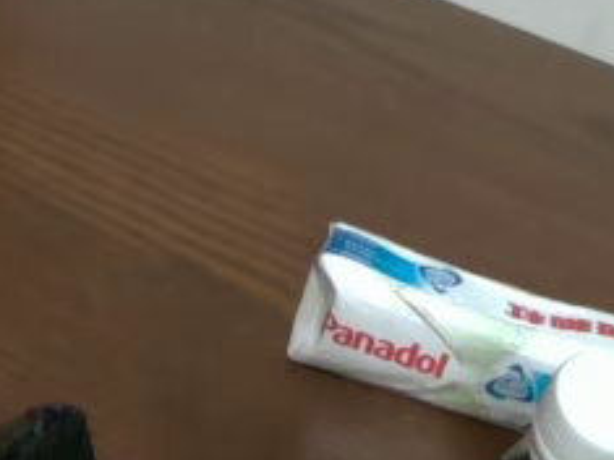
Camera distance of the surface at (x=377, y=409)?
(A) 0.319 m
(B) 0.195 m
A
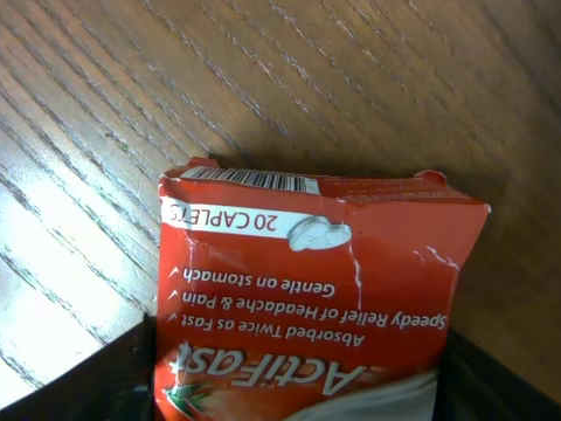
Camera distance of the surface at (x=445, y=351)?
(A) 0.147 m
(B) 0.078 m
B
